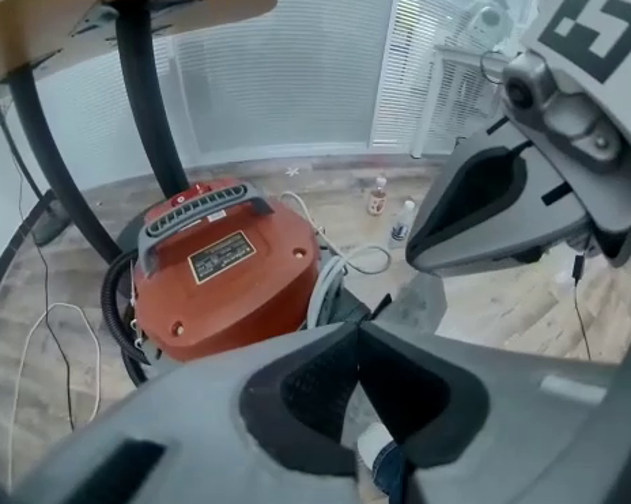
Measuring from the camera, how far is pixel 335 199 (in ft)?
3.10

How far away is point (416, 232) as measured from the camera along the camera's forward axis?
0.13 metres

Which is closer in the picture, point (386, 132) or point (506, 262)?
point (506, 262)

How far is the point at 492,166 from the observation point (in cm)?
9.0

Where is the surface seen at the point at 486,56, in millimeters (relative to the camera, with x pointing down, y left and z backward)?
(-806, -676, -422)

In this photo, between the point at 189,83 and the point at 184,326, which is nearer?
the point at 184,326

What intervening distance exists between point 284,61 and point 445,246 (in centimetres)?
115.8

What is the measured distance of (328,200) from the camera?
3.089 feet

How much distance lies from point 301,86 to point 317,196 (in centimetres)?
60.8

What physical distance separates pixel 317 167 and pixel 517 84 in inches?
45.61

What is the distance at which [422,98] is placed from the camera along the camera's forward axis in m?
0.94

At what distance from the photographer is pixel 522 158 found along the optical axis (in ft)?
0.21

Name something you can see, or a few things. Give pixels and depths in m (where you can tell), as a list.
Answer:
- round wood-topped table (98, 2)
- red vacuum cleaner (226, 273): 0.182 m

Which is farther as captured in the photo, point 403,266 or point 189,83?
point 189,83

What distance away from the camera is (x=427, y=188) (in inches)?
39.70

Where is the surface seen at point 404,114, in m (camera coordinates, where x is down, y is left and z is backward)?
(-0.873, -0.544, -1.036)

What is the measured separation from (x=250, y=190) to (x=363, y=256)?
23.35 inches

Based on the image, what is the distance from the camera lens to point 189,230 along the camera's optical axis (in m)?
0.22
